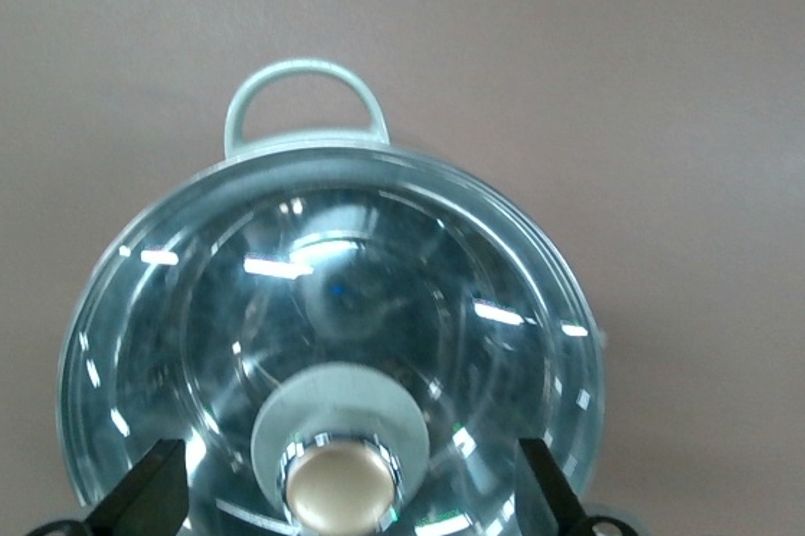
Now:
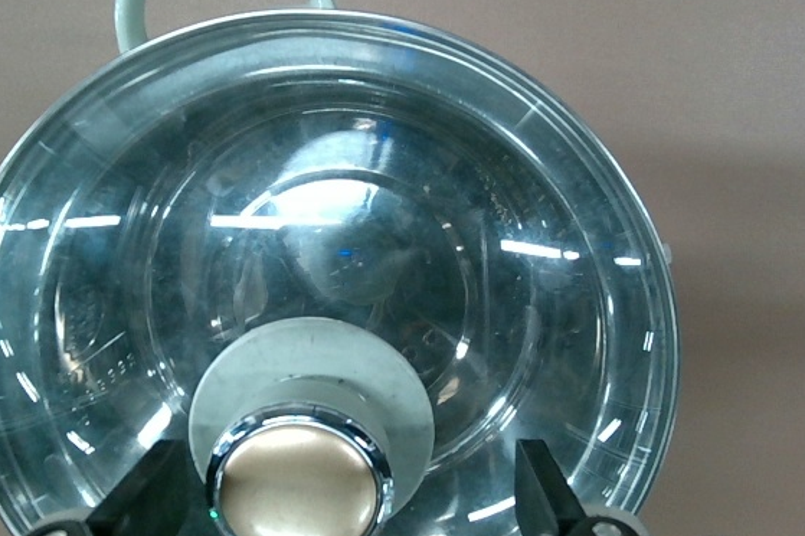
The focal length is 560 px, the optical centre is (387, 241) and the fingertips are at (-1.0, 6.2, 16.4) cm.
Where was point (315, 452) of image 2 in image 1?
[356, 463]
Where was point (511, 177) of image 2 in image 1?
[488, 259]
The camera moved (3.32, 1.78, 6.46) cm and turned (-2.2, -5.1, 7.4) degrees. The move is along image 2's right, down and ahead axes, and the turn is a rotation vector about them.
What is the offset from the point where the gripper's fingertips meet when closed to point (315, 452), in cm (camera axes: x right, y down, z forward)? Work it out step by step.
Match in image 1: (356, 463)
Lens distortion: small
Without the rotation = (356, 463) rotated by (2.2, 5.1, -7.4) degrees = (433, 438)
Disparity in x = 433 - 315 = 118 px
Pixels from centre = 433 - 387 = 46 px
Depth = (focal length * move right - pixels from centre * move ahead) / disparity = (560 * 3.32 - 46 * 6.46) / 118 = (1859.2 - 297.16) / 118 = 1562.04 / 118 = 13.2 cm
Right of the camera = (x - centre x) * depth / focal length = (315 - 387) * 13.2 / 560 = -1.7 cm
Down from the camera = (y - centre y) * depth / focal length = (452 - 241) * 13.2 / 560 = 5.0 cm
From the fingertips = (right, down, depth) - fingertips = (-1.7, 5.0, 13.2) - (-1.0, 6.2, 16.4) = (-0.7, -1.2, -3.2) cm
Between the fingers? maybe
